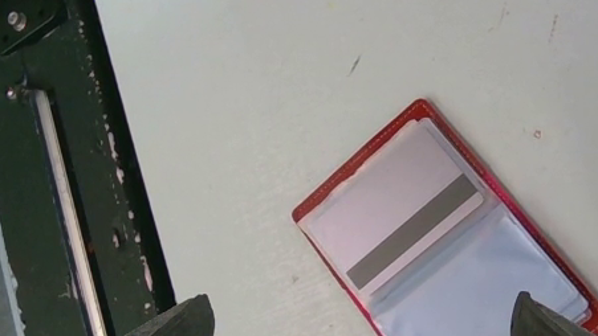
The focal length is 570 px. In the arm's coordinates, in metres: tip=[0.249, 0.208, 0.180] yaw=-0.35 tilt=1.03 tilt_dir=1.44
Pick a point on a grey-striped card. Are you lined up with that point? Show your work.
Grey-striped card: at (401, 226)
Going straight down, the gripper lands at: (466, 306)
Gap right in the image ≈ -0.036 m
Gap up in the image ≈ 0.043 m
Image right, in the arm's axes = (cos(yaw), sin(yaw)) = (cos(-0.35), sin(-0.35)) = (0.939, -0.343)
Image up, in the arm's axes = (-sin(yaw), cos(yaw)) = (0.343, 0.939)
Move = gap right × image right + gap up × image up = -0.036 × (0.939, -0.343) + 0.043 × (0.343, 0.939) = (-0.019, 0.053) m
Target = tip + move = (0.249, 0.208) + (-0.019, 0.053) = (0.230, 0.261) m
Distance to move = √((-0.019)² + 0.053²) = 0.056 m
Lined up (within 0.02 m)? 0.056 ≥ 0.02, so no
